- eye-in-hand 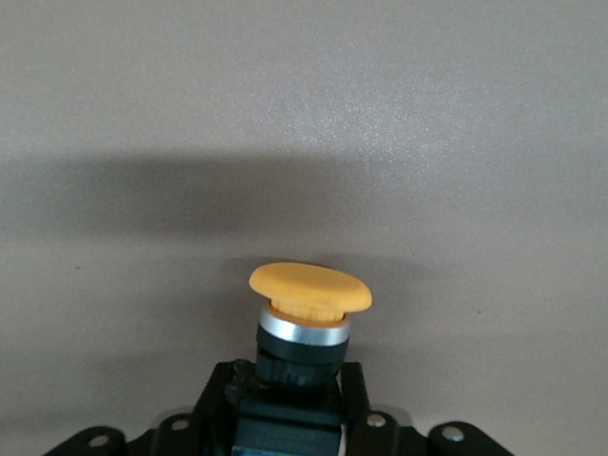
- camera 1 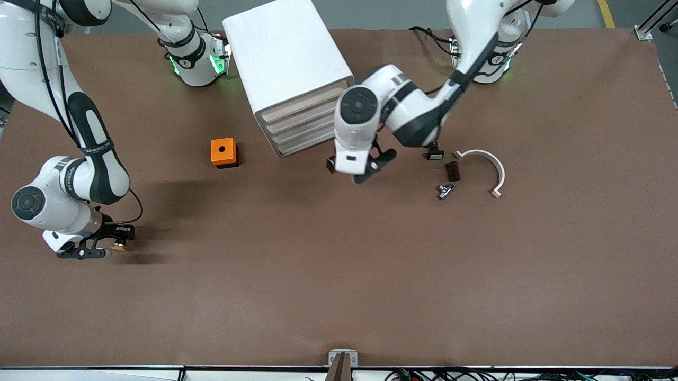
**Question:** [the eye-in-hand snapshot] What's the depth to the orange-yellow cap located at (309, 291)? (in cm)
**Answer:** ~13.4 centimeters

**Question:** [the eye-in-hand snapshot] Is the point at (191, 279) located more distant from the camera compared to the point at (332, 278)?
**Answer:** yes

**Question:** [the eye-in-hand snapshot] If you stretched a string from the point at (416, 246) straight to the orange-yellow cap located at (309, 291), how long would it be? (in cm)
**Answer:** ~5.4 centimeters

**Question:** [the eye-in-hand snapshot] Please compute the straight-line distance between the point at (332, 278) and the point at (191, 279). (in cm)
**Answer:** ~5.7 centimeters

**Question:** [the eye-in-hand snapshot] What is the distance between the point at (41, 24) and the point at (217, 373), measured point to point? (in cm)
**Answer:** ~13.5 centimeters

